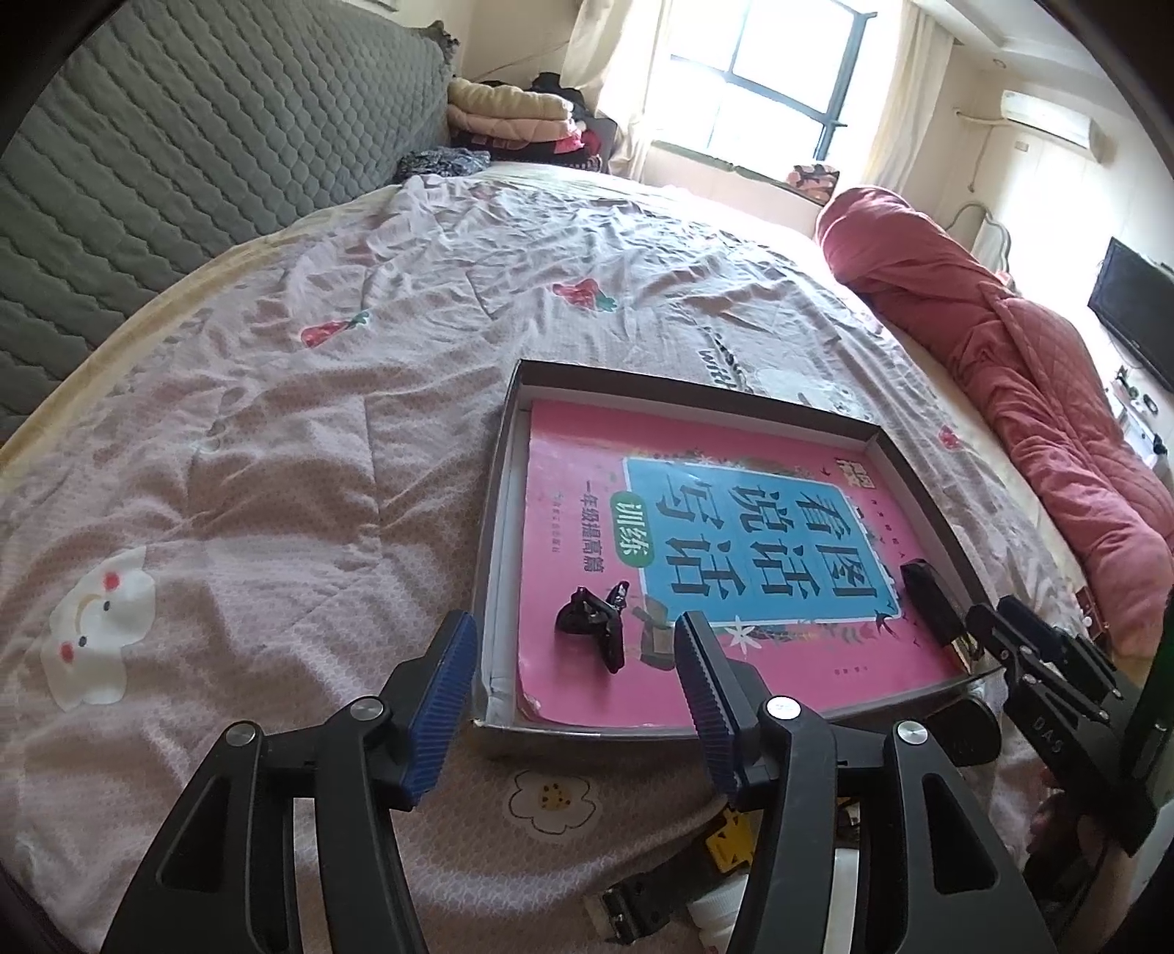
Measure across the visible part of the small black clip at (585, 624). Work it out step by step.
Actual size ~ 2.8 cm
Edges: (555, 623), (622, 627)
Apparent size = sqrt((622 - 555)**2 + (627 - 623)**2) = 67 px
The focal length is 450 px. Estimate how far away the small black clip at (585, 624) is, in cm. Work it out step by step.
Distance = focal length * actual size / apparent size = 450 * 2.8 / 67 = 18.8 cm
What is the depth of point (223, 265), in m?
0.382
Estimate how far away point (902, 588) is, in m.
0.237
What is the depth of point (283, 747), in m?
0.063
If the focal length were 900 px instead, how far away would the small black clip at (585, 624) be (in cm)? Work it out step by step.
Distance = focal length * actual size / apparent size = 900 * 2.8 / 67 = 37.6 cm
